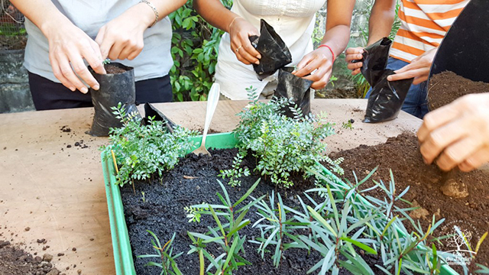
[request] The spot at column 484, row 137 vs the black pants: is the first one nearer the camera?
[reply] Yep.
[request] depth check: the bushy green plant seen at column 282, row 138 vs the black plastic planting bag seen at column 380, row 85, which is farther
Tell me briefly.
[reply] Farther: the black plastic planting bag
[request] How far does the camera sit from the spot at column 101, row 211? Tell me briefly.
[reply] Around 0.818 metres.
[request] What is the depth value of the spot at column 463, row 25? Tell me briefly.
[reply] I'd estimate 0.884 metres.
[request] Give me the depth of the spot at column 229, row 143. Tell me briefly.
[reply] 0.967 metres or so.
